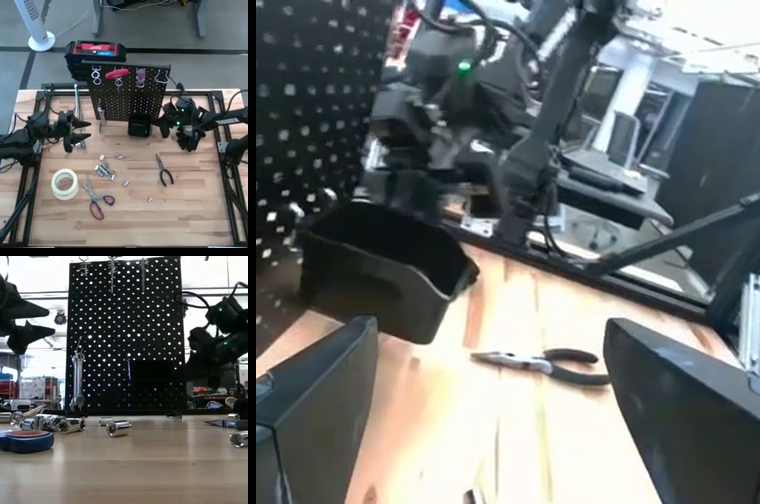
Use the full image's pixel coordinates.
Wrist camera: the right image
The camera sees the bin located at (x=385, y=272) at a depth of 0.28 metres.
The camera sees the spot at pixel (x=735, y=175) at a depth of 4.00 metres.
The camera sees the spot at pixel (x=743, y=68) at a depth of 4.27 metres.
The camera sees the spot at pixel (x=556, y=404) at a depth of 0.44 metres.
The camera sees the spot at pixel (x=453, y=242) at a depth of 0.36 metres.
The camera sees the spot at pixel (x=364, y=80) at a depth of 0.34 metres.
